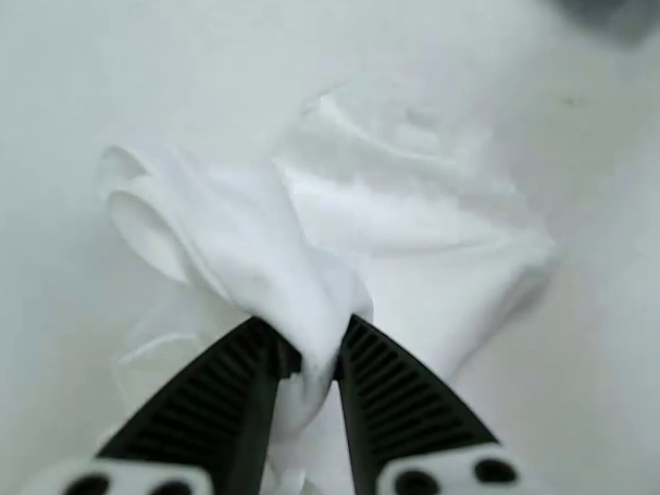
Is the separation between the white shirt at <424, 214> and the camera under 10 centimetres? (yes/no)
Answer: no
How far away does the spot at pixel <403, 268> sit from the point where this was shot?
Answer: approximately 20.1 centimetres
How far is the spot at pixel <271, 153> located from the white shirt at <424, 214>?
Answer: approximately 7.2 centimetres
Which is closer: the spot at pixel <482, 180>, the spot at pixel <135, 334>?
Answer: the spot at pixel <482, 180>
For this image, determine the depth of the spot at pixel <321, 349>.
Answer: approximately 12.1 centimetres
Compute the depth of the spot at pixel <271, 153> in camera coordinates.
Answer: approximately 21.6 centimetres
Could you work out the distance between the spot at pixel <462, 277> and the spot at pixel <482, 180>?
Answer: approximately 4.1 centimetres
